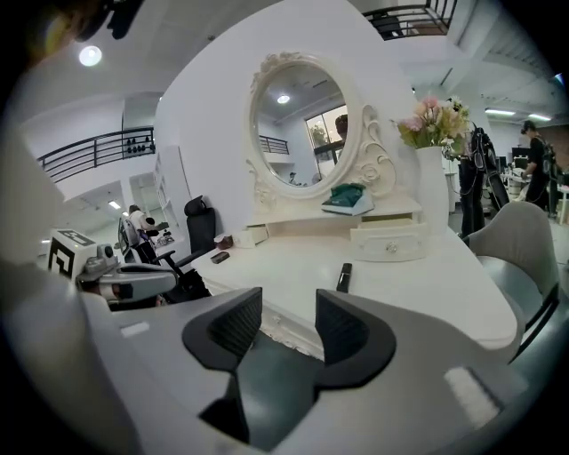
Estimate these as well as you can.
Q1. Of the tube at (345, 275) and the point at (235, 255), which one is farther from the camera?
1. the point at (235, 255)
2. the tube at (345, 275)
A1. 1

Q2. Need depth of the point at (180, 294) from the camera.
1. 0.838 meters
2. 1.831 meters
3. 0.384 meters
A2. 1

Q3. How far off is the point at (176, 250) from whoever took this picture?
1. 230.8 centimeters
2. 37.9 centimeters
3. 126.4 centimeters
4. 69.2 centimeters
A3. 3

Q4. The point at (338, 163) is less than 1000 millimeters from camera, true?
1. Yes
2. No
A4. 1

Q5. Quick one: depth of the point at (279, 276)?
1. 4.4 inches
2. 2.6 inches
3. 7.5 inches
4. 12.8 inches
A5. 4

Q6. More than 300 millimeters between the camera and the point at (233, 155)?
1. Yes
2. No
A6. 1

